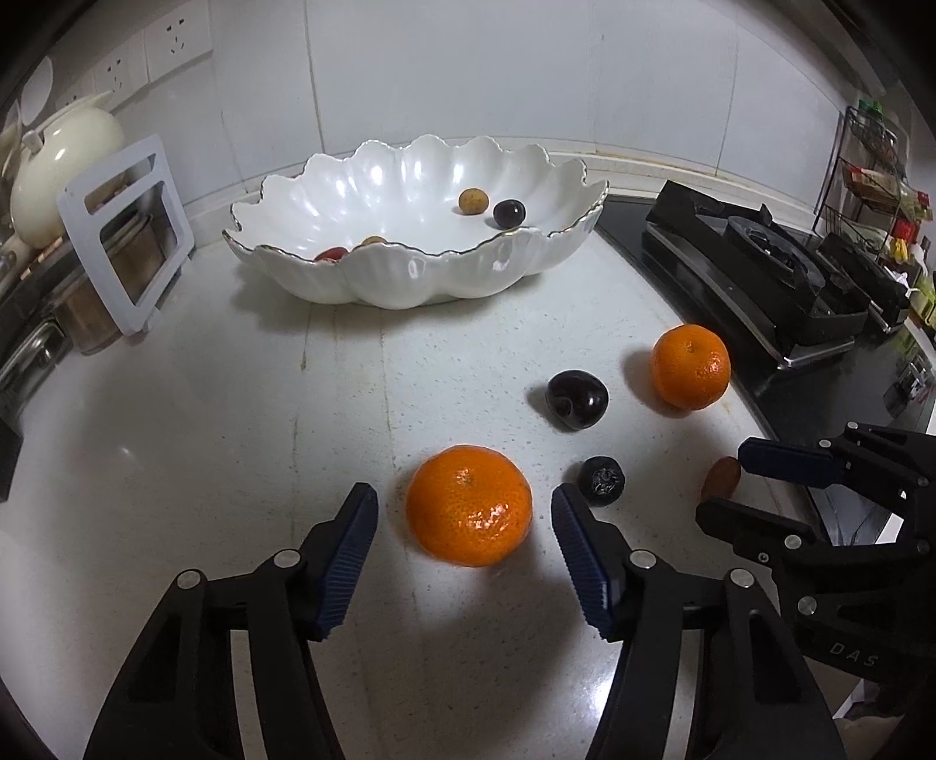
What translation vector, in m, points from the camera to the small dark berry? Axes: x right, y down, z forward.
(0.056, 0.034, 0.137)

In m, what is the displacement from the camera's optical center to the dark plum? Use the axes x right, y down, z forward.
(0.050, 0.001, 0.154)

